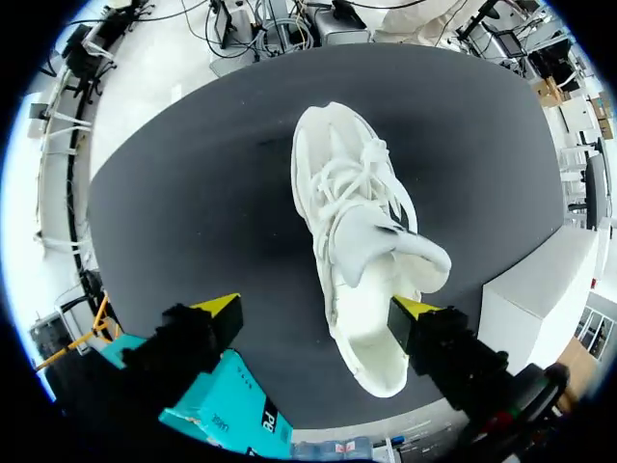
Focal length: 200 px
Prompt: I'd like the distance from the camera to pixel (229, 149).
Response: Roughly 22.9 centimeters.

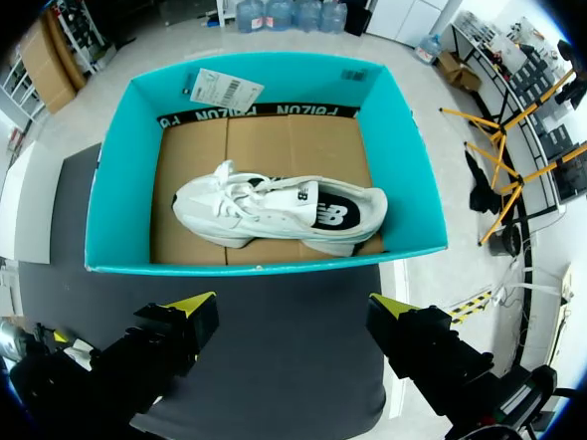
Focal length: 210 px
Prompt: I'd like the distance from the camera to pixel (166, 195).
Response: Roughly 31.6 centimeters.

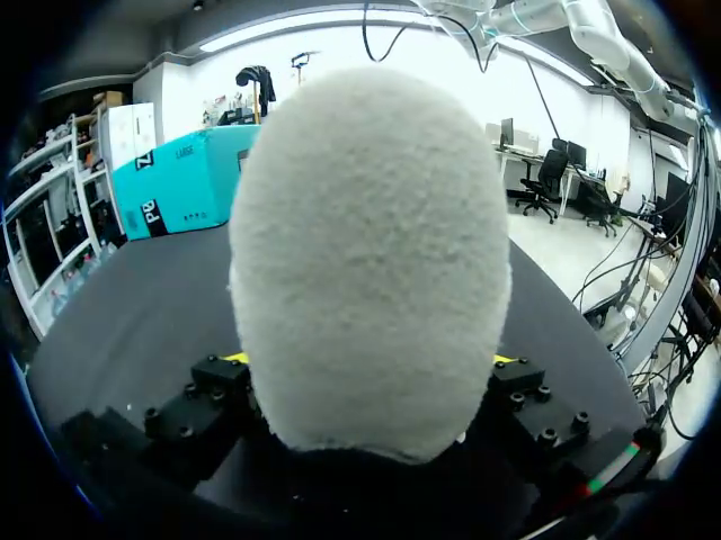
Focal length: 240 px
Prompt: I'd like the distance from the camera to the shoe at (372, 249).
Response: Roughly 4.2 centimeters.

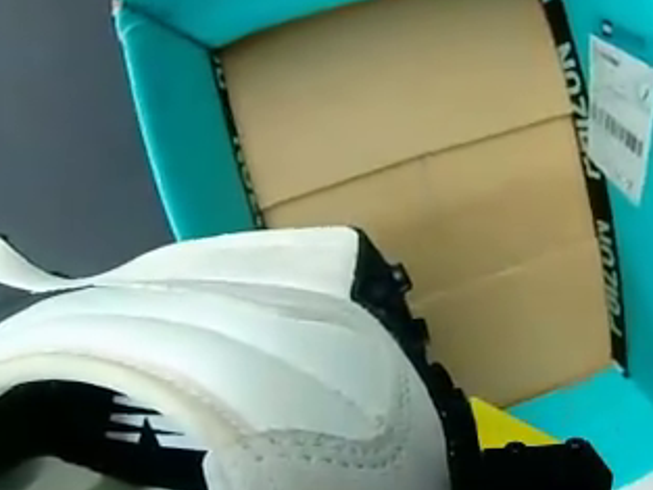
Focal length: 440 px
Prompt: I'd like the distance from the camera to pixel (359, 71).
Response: Roughly 32.5 centimeters.

